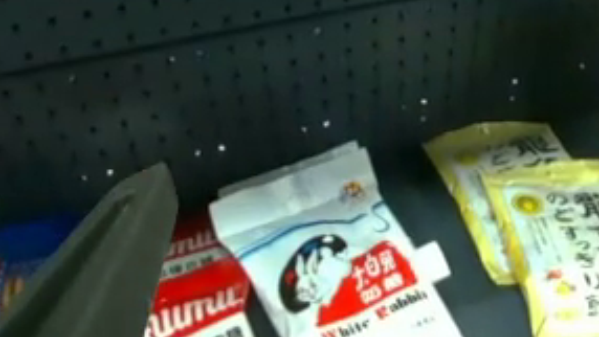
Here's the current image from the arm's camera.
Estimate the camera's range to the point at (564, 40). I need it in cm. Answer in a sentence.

I'd estimate 64.1 cm.

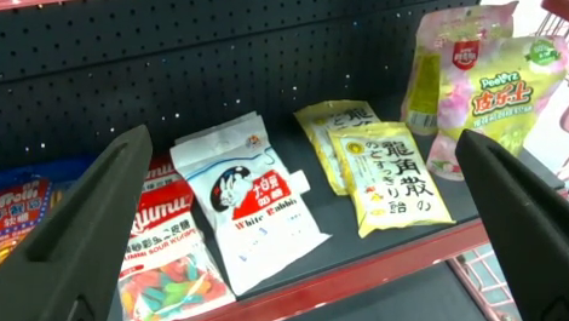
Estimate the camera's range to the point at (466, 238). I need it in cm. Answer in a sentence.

I'd estimate 55.1 cm.

